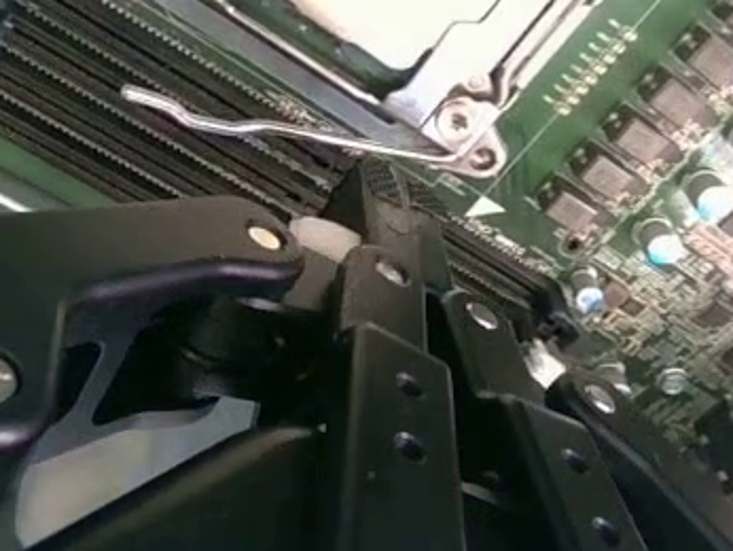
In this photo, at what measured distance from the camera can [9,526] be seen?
2.73 inches

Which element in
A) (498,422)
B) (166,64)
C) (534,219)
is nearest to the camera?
(498,422)

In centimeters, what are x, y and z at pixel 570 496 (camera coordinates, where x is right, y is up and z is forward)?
(2.1, -2.3, 8.7)

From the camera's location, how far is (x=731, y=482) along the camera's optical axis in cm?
21.3

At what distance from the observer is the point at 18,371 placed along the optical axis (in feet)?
0.232

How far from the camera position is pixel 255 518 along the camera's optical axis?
2.92 inches

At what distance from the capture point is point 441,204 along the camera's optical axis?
0.190 m

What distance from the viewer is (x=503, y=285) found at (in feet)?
0.657

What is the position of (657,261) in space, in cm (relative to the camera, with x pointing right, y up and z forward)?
(6.5, 0.3, 19.1)

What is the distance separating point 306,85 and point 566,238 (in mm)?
70

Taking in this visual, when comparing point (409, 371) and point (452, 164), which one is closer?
point (409, 371)

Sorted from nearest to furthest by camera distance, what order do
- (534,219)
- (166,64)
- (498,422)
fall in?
(498,422) → (166,64) → (534,219)

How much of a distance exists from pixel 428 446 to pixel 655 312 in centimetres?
14.1

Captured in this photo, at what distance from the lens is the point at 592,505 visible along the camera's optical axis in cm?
8.8

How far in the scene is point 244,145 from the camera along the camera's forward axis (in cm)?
17.9

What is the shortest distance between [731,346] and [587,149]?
0.073 meters

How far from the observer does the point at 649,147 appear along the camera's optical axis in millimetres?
176

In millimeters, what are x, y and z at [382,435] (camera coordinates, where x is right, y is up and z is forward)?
(1, -16, 82)

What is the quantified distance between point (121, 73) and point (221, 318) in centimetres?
8.6

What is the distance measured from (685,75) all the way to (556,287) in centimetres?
5.6

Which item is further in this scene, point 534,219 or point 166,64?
point 534,219

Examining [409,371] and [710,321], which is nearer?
[409,371]

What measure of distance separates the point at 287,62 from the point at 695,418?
147 mm
